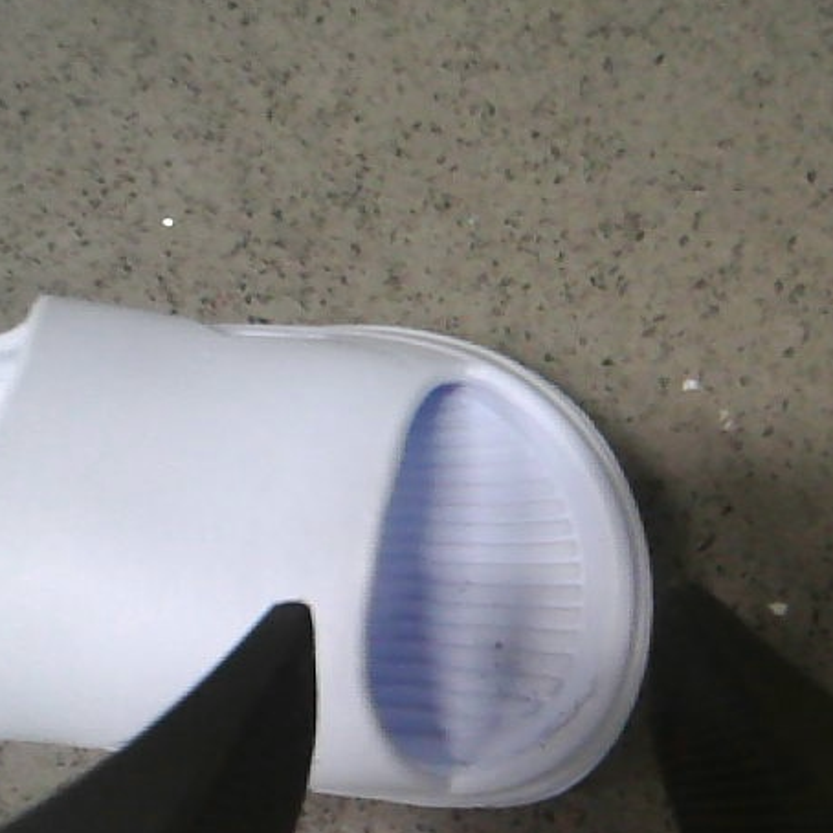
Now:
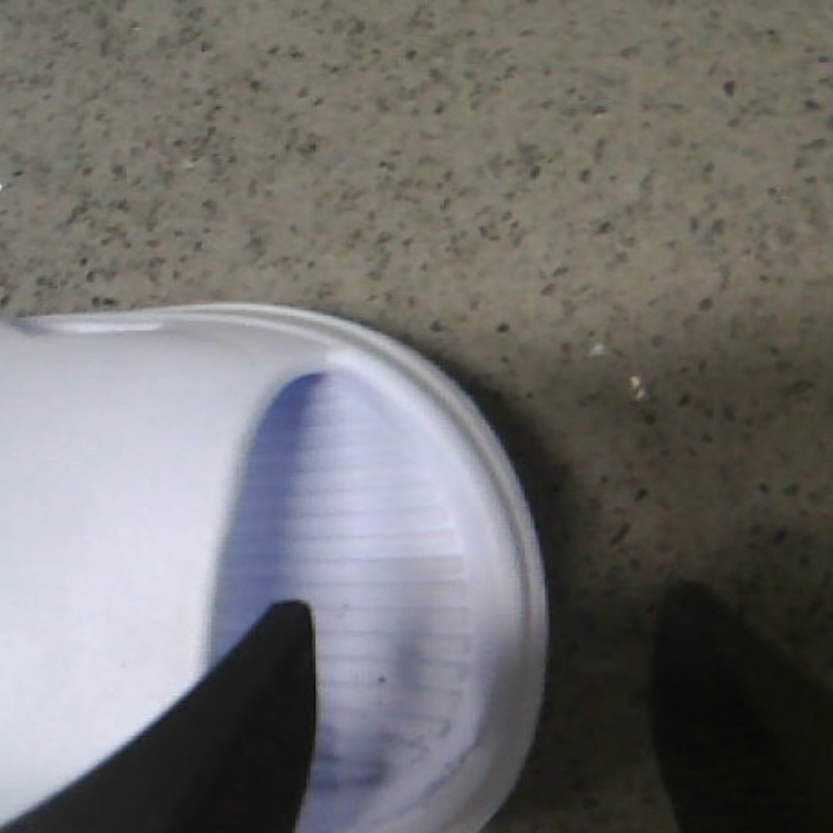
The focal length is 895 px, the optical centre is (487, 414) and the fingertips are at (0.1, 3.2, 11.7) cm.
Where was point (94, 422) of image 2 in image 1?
[274, 408]
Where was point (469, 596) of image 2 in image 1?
[582, 576]
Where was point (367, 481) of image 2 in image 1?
[497, 477]
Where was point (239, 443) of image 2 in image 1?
[398, 432]
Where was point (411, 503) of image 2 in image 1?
[534, 496]
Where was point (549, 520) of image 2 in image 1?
[649, 522]
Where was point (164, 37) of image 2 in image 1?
[322, 109]
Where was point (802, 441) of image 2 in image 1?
out of view
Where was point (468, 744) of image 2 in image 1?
[578, 701]
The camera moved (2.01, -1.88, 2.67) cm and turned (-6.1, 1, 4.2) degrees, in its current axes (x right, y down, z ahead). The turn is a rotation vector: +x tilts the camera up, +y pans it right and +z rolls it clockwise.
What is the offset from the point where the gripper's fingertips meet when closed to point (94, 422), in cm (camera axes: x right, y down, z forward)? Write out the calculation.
Match in image 1: (274, 408)
Lens distortion: small
Without the rotation = (274, 408) rotated by (6.1, -1, -4.2) degrees = (253, 329)
Disparity in x = 253 - 94 = 159 px
Pixels from centre = 253 - 487 = -234 px
Depth = (focal length * move right - pixels from centre * move ahead) / disparity = (895 * 2.01 - (-234) * 2.67) / 159 = (1798.95 - (-624.78)) / 159 = 2423.73 / 159 = 15.2 cm
Right of the camera = (x - centre x) * depth / focal length = (94 - 487) * 15.2 / 895 = -6.7 cm
Down from the camera = (y - centre y) * depth / focal length = (422 - 414) * 15.2 / 895 = 0.1 cm
Offset = (right, down, depth) - fingertips = (-6.7, 0.1, 15.2) - (0.1, 3.2, 11.7) = (-6.8, -3.1, 3.5) cm
Between the fingers? no
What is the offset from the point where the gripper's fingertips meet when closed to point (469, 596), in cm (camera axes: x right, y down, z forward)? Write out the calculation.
Match in image 1: (582, 576)
Lens distortion: small
Without the rotation = (582, 576) rotated by (6.1, -1, -4.2) degrees = (573, 472)
Disparity in y = 472 - 596 = -124 px
Pixels from centre = 472 - 414 = 58 px
Depth = (focal length * move down - pixels from centre * move ahead) / disparity = (895 * (-1.88) - 58 * 2.67) / (-124) = (-1682.6 - 154.86) / (-124) = -1837.46 / (-124) = 14.8 cm
Right of the camera = (x - centre x) * depth / focal length = (469 - 487) * 14.8 / 895 = -0.3 cm
Down from the camera = (y - centre y) * depth / focal length = (596 - 414) * 14.8 / 895 = 3.0 cm
Offset = (right, down, depth) - fingertips = (-0.3, 3.0, 14.8) - (0.1, 3.2, 11.7) = (-0.4, -0.2, 3.1) cm
Between the fingers? no
